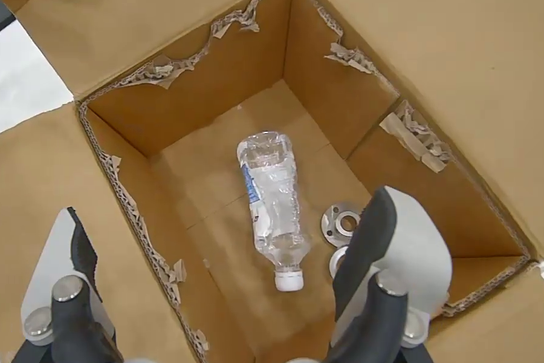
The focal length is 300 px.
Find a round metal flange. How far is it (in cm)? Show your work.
Location: (341, 218)
Edge pixels: (329, 242), (348, 202)
Apparent span = √((348 - 329)² + (242 - 202)²) = 44 px
Real span ≈ 5.4 cm
Depth = focal length · real span / apparent span = 300 · 5.4 / 44 = 36.8 cm
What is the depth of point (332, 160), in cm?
38.1
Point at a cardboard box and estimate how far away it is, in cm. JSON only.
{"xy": [413, 60], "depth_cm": 23.0}
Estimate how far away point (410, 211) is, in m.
0.089
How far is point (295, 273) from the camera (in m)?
0.334
